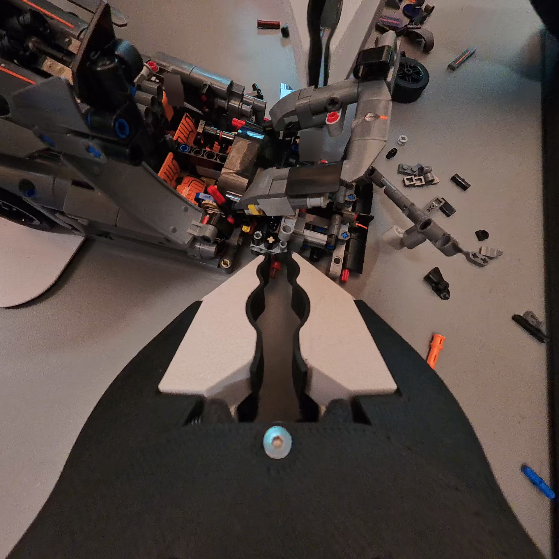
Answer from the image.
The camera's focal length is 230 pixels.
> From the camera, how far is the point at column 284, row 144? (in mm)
144
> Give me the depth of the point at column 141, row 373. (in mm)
67
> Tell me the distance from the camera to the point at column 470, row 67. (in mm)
251
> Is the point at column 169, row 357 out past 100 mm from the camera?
No
